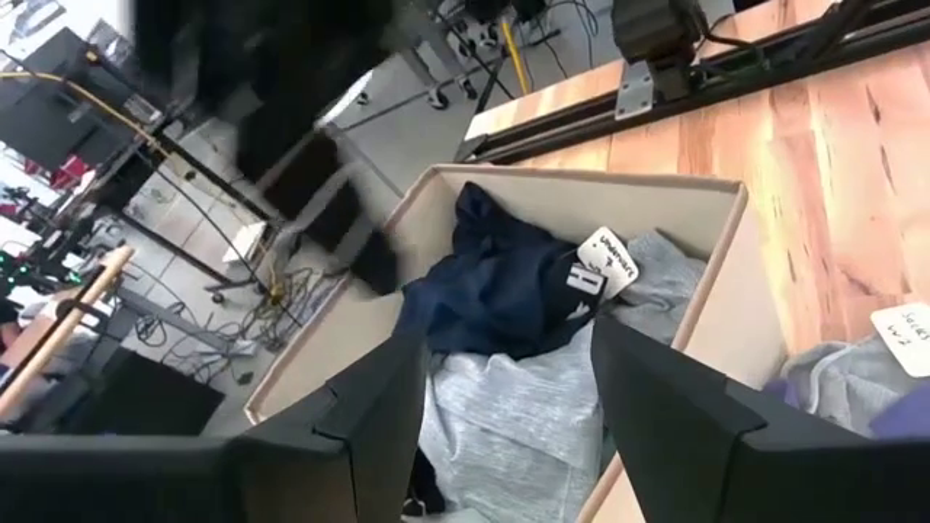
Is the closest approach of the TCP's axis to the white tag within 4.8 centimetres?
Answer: no
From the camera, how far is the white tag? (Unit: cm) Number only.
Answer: 36.3
